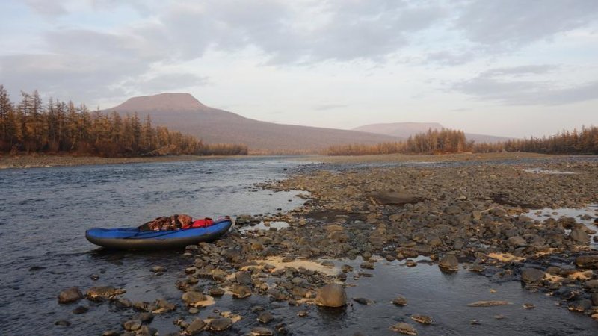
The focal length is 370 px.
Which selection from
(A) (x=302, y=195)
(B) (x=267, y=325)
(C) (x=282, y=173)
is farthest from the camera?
(C) (x=282, y=173)

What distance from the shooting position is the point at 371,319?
8.22 meters

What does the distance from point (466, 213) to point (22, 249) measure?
64.2ft

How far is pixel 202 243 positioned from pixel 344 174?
3226cm

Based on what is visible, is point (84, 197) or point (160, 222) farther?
point (84, 197)

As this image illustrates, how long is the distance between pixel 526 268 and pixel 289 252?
7372 millimetres

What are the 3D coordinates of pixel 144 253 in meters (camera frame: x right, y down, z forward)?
(-5.78, 3.21, 13.84)

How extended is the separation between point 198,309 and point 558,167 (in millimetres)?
54961

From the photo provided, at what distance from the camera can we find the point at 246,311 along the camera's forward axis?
8742 millimetres

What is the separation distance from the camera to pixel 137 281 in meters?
11.0

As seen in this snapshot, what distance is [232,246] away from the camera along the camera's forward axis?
1398 cm

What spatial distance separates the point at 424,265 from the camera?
1173 centimetres

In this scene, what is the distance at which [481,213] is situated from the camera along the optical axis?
57.7ft

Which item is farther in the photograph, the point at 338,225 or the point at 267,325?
the point at 338,225

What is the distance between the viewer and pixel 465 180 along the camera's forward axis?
3334cm

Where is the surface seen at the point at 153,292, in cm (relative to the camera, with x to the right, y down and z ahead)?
(-397, 340, 1009)

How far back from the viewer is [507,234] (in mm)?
14102

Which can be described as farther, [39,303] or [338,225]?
[338,225]

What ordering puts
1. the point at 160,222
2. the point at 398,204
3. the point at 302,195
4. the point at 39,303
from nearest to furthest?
the point at 39,303
the point at 160,222
the point at 398,204
the point at 302,195

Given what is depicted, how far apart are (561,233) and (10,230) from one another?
79.2ft

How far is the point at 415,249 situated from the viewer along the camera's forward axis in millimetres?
13117

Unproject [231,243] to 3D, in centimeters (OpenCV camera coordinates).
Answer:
(-264, 293, 1442)

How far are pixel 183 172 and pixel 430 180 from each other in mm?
39229
